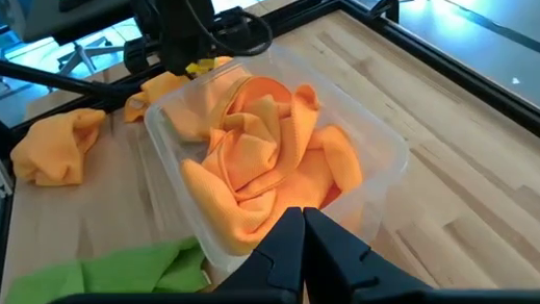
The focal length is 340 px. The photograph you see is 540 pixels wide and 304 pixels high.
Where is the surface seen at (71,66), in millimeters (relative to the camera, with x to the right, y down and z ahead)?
(-1539, -664, 2640)

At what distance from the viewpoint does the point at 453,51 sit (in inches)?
75.09

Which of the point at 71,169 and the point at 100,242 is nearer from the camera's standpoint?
the point at 100,242

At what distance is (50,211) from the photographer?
535 millimetres

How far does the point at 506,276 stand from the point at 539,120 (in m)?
0.22

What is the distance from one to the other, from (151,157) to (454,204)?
456 millimetres

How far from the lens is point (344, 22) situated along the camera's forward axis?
70.7 cm

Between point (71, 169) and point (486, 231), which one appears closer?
point (486, 231)

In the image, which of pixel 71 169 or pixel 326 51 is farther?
pixel 326 51

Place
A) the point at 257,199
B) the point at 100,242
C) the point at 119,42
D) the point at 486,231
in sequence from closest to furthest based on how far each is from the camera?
the point at 257,199, the point at 486,231, the point at 100,242, the point at 119,42

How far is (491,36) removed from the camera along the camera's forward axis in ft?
6.30

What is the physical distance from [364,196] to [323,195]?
0.213ft

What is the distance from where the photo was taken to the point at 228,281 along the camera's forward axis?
61 millimetres

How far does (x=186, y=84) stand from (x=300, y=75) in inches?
5.36

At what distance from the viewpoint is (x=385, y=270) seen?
0.07 metres

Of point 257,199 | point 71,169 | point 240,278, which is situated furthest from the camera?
point 71,169

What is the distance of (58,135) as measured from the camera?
0.56 meters

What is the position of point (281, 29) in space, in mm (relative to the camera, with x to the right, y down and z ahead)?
(25, -262, 733)

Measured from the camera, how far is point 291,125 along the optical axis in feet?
1.10

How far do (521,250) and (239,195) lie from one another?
11.82 inches

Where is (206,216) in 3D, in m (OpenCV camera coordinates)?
(-0.053, 0.054, 0.283)

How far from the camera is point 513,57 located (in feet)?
5.79

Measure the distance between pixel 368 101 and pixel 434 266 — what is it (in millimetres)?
276
